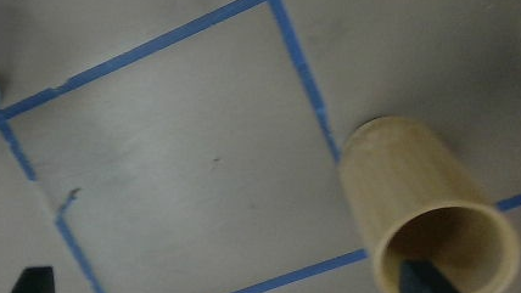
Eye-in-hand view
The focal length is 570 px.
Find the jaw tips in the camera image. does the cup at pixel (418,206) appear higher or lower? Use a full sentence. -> The cup at pixel (418,206) is higher in the camera image.
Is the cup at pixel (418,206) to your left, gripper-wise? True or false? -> false
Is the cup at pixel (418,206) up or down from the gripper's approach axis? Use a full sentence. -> In the gripper frame, pointing straight at the cup at pixel (418,206) requires the gripper to move down.
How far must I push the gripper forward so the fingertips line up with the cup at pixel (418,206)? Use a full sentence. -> In the gripper's forward direction, the gap from the tips to the cup at pixel (418,206) measures 18.5 cm.
